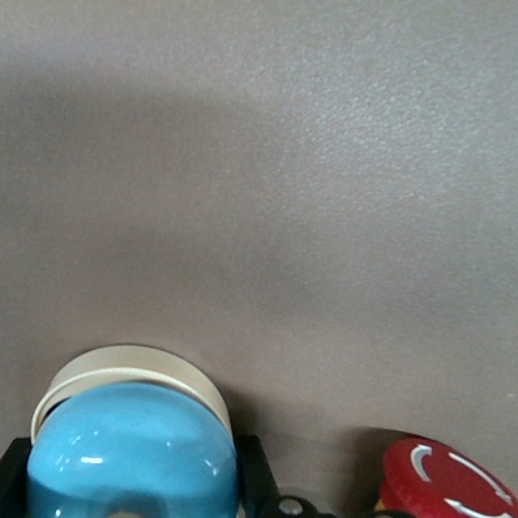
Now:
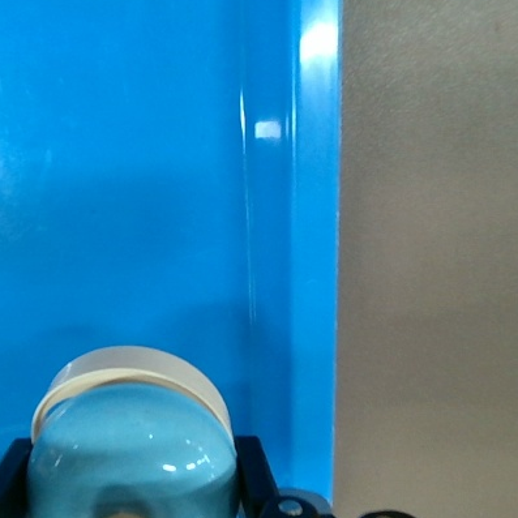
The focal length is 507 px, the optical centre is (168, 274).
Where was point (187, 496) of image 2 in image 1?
moved
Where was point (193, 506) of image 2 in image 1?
moved
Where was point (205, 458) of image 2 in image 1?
moved
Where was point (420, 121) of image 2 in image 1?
out of view
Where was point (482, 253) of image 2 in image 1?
out of view
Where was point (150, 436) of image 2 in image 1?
moved
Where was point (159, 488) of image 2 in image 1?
moved
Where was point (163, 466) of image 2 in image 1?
moved
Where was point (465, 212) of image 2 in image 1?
out of view
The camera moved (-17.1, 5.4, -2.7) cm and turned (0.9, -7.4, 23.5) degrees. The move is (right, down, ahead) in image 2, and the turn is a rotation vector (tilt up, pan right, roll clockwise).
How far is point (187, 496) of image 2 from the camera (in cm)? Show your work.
In image 1: it moved, so can't triangulate
Depth ≈ 12.2 cm
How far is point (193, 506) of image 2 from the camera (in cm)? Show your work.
In image 1: it moved, so can't triangulate
Depth ≈ 12.2 cm
